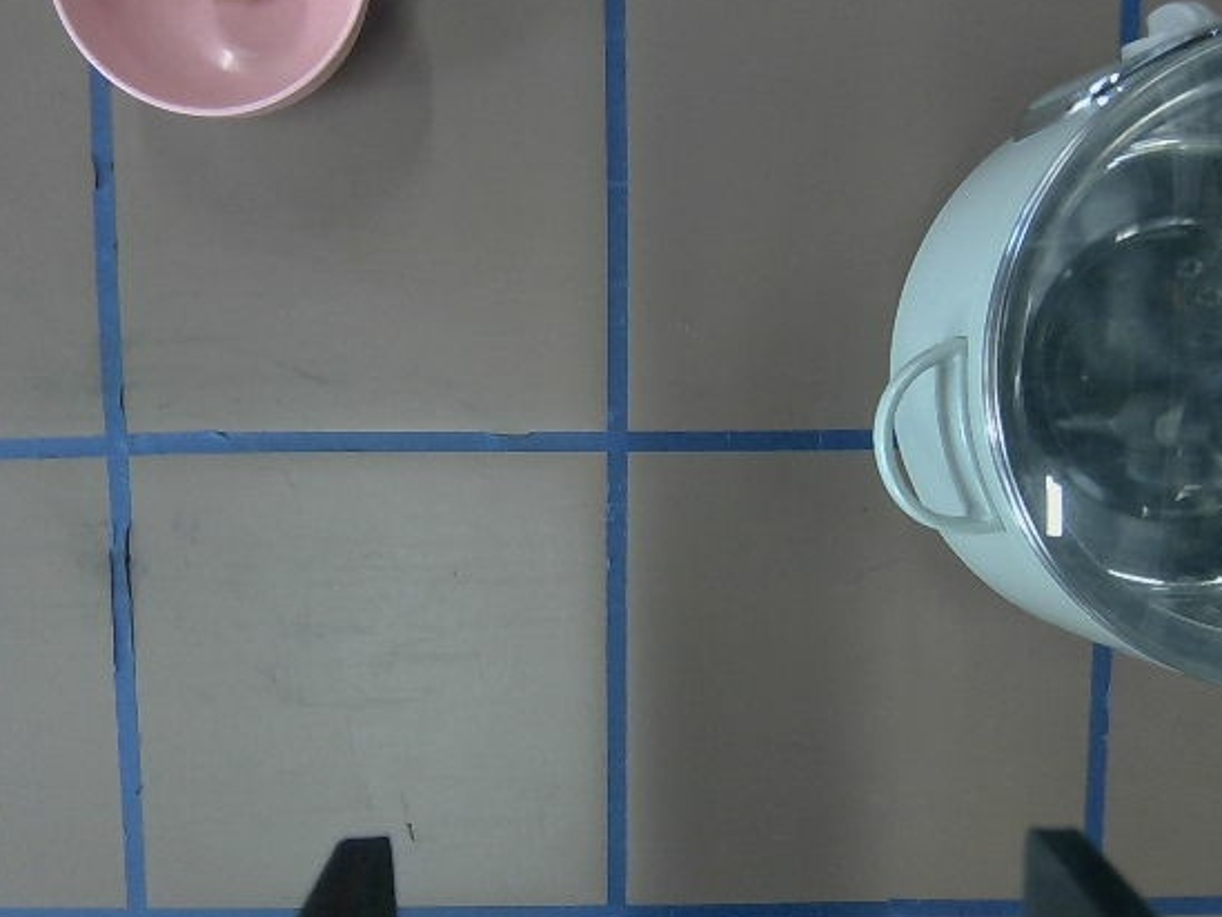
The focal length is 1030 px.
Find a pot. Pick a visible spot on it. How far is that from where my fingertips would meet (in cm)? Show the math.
Where the fingertips would meet: at (700, 856), depth: about 16.0 cm
Pot: at (951, 306), depth: about 40.4 cm
Forward = object depth - fingertip depth = 40.4 - 16.0 = 24.4 cm
Right of the fingertips: about 11.6 cm
Down from the fingertips: about -12.7 cm
Straight-line distance = sqrt(forward^2 + right^2 + down^2) = sqrt(24.4^2 + 11.6^2 + (-12.7)^2) = 29.9 cm
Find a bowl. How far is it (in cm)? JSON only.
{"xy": [212, 50], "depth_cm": 47.4}
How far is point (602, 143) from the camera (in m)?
0.49
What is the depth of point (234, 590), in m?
0.50
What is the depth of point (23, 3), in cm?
47.8
